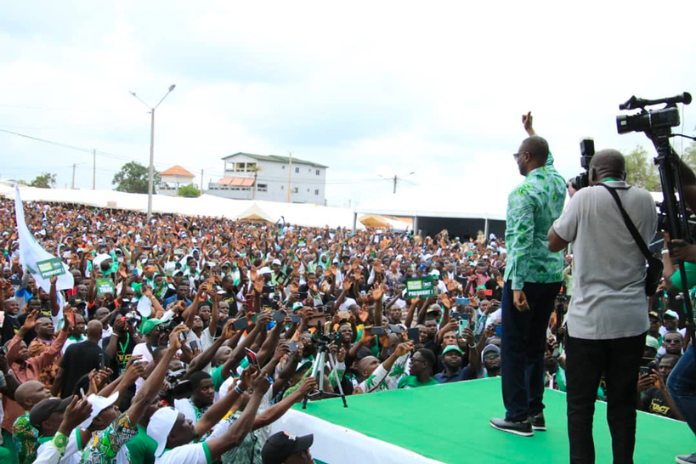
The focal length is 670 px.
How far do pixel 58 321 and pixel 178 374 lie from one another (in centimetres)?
418

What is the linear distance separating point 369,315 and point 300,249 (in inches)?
435

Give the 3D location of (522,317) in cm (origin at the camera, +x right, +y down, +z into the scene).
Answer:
(97, 48, 372)

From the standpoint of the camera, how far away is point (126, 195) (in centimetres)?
5288

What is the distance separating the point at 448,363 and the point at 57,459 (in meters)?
3.92

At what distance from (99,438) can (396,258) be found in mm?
14373

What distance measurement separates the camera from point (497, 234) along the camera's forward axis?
108 ft

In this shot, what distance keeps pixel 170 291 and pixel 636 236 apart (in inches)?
396

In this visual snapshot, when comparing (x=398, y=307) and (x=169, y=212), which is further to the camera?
(x=169, y=212)

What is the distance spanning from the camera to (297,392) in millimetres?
4141

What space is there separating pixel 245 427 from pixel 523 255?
1.80m

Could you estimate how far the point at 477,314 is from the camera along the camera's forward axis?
10805 mm

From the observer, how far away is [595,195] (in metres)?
2.98

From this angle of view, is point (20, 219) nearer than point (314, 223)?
Yes

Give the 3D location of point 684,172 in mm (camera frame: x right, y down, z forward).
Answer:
(1577, -281, 3125)

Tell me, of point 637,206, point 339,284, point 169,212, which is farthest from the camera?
point 169,212

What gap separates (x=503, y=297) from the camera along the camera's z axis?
3.80m

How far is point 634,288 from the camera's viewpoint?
2.96 metres

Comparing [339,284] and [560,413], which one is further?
[339,284]

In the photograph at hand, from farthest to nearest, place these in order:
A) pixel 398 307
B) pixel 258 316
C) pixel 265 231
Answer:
pixel 265 231 → pixel 398 307 → pixel 258 316

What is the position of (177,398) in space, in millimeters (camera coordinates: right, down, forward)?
(-1270, 1241, 4957)

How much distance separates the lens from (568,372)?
3104 mm

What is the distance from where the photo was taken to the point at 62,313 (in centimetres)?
907
